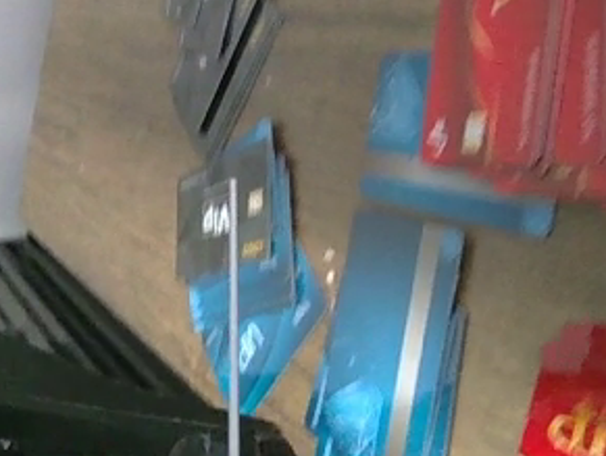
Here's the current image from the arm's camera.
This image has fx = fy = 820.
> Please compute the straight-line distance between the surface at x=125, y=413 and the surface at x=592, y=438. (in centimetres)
13.4 centimetres
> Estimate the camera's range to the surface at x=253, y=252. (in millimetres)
353 millimetres
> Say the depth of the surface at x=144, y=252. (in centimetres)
45.4 centimetres
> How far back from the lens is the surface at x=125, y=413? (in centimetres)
14.2 centimetres
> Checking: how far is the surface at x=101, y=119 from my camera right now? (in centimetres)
52.5 centimetres
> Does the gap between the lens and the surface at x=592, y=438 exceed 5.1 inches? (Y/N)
Y
